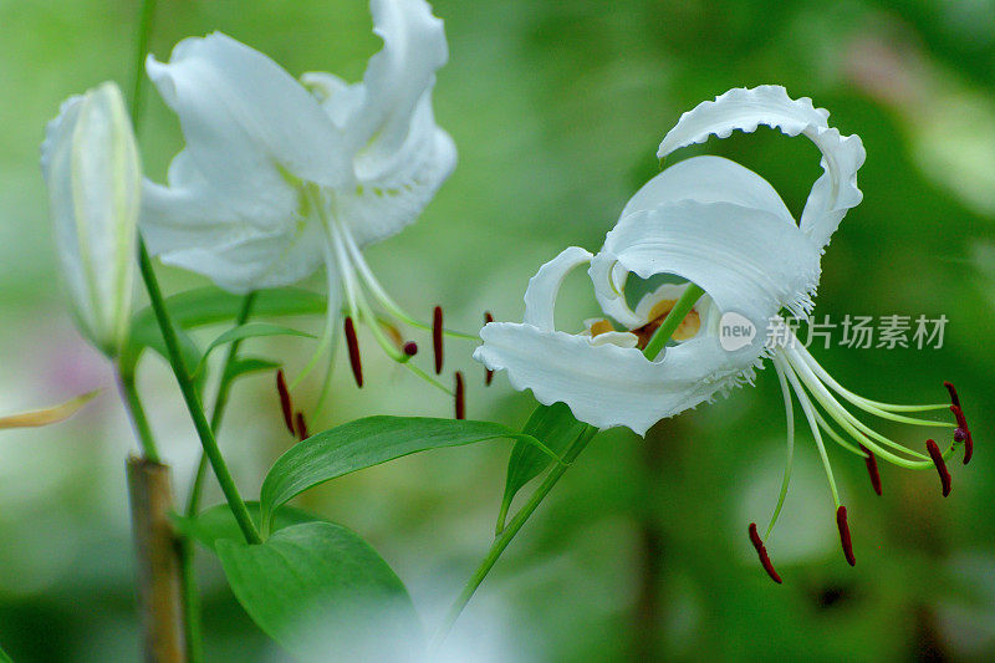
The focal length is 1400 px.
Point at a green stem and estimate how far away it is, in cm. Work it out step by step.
Position in the image: (559, 470)
Edges: (432, 647), (695, 286)
Span in pixels = √((695 − 432)² + (647 − 286)²) = 447 px
Actual span ≈ 13.6 cm
Depth = focal length × actual span ÷ span in pixels = 1400 × 13.6 ÷ 447 = 42.6 cm
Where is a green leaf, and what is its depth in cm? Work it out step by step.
Position in the image: (370, 452)
Edges: (263, 482), (536, 439)
Span in pixels = √((536 − 263)² + (482 − 439)²) = 276 px
Actual span ≈ 8.6 cm
Depth = focal length × actual span ÷ span in pixels = 1400 × 8.6 ÷ 276 = 43.6 cm
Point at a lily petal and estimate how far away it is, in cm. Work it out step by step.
Position in the image: (611, 375)
Edges: (474, 357), (748, 380)
Span in pixels = √((748 − 474)² + (380 − 357)²) = 275 px
Actual span ≈ 8.5 cm
Depth = focal length × actual span ÷ span in pixels = 1400 × 8.5 ÷ 275 = 43.3 cm
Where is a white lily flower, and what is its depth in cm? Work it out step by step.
Position in the image: (735, 284)
Edges: (537, 399), (858, 194)
Span in pixels = √((858 − 537)² + (399 − 194)²) = 381 px
Actual span ≈ 12.0 cm
Depth = focal length × actual span ÷ span in pixels = 1400 × 12.0 ÷ 381 = 44.1 cm
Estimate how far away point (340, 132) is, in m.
0.54
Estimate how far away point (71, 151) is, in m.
0.37
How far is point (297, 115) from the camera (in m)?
0.52
